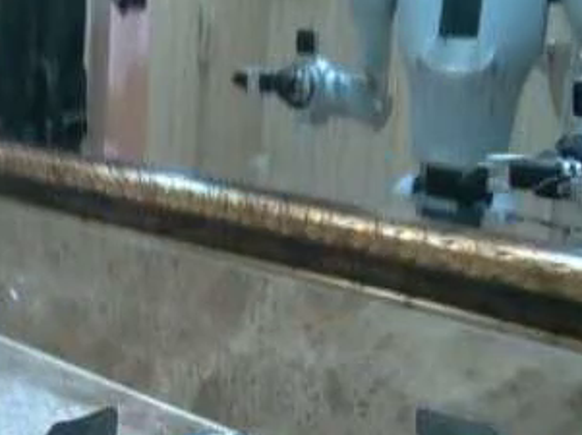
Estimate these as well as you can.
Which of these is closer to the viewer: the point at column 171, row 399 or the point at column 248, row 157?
That's the point at column 171, row 399.
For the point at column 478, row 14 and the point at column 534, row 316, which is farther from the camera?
I'd go with the point at column 478, row 14.
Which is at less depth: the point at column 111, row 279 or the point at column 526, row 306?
The point at column 526, row 306 is closest.
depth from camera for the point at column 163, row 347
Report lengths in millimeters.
It's roughly 625 mm from the lens.
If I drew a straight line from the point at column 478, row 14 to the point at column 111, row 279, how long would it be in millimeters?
Estimated: 850 mm.
